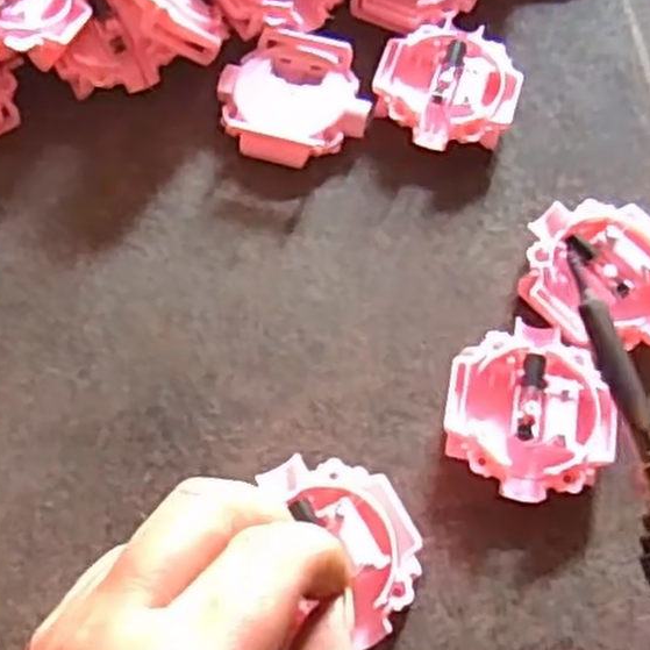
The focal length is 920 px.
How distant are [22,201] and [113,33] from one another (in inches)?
2.87

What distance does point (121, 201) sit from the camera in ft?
1.08

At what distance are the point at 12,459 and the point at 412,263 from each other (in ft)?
0.48

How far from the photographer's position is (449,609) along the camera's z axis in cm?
28.5

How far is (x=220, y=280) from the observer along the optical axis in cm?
31.9

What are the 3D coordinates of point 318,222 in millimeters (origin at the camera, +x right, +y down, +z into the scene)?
(-2, -37, 328)

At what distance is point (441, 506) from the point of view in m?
0.30

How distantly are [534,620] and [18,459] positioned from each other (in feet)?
0.54

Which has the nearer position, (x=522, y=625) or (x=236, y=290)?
(x=522, y=625)

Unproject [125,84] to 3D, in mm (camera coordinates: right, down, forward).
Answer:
(-75, -90, 337)

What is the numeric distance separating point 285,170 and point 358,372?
8.0 cm

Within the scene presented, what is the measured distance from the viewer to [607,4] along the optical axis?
0.37 metres

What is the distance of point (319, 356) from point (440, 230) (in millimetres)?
65

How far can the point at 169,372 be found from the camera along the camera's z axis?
30.7cm

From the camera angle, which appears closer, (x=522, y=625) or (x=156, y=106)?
(x=522, y=625)

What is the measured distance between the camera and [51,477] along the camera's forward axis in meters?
0.30

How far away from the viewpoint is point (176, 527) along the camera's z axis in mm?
237

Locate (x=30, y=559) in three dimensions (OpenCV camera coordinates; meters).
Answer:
(-0.089, 0.070, 0.287)

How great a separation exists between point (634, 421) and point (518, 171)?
13.2 cm

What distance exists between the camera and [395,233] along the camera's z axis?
0.33 metres

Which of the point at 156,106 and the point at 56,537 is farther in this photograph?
the point at 156,106
